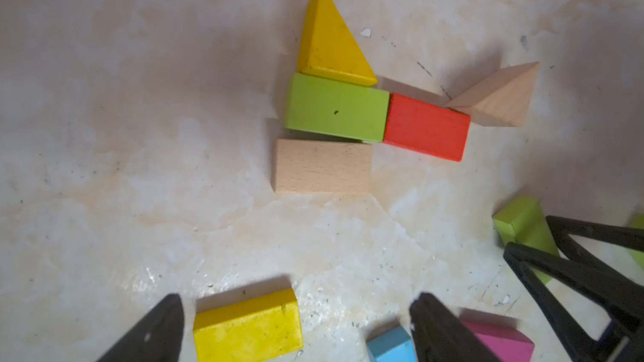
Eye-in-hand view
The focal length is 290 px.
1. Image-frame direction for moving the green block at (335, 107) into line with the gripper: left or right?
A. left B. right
A.
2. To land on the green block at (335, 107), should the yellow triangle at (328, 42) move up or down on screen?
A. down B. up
A.
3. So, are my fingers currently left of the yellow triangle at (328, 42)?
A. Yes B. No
A.
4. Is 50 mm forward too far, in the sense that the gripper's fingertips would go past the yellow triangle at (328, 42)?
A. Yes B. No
B.
